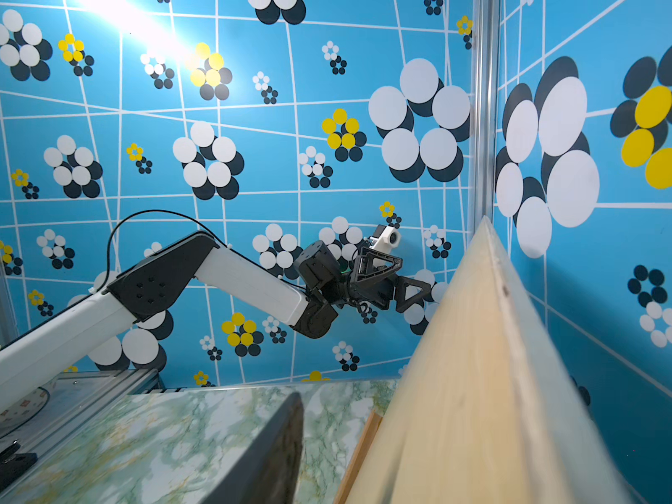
What is the depth value of pixel [147, 235]?
Answer: Roughly 67.6 centimetres
What's the z-distance of pixel [528, 161] from the camera?
Answer: Roughly 39.9 centimetres
How far from the camera would you say pixel [92, 263] is?
Answer: Roughly 70.6 centimetres
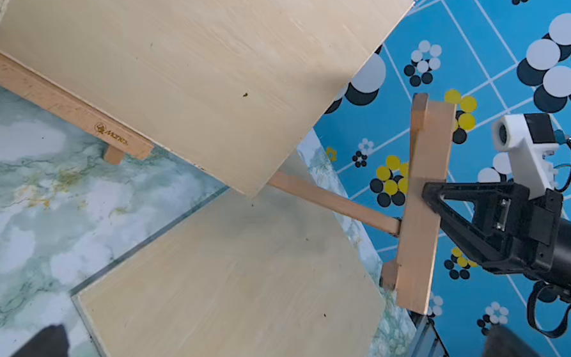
What is the depth value of pixel [442, 338]?
Answer: Roughly 89.1 centimetres
What's the z-distance of pixel [39, 84] from the camera?
Answer: Roughly 38.1 centimetres
How far from the camera would you say pixel [93, 9] is?
Answer: Roughly 36.4 centimetres
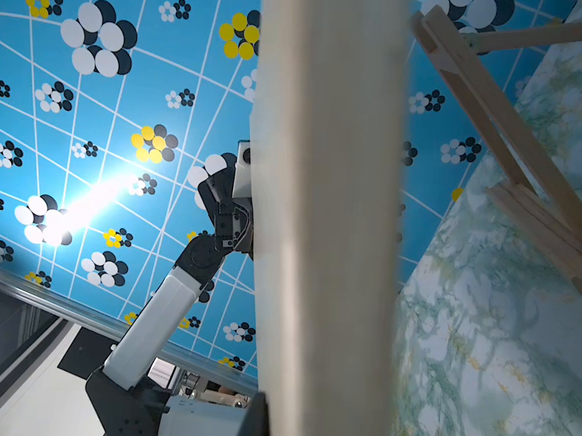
What is the depth value of pixel [430, 373]?
Answer: Roughly 53.3 centimetres
What's the z-distance of pixel [151, 381] from the camera?
Answer: Roughly 55.9 centimetres
How far from the camera would you say pixel [423, 102] is?
Answer: Roughly 64.9 centimetres
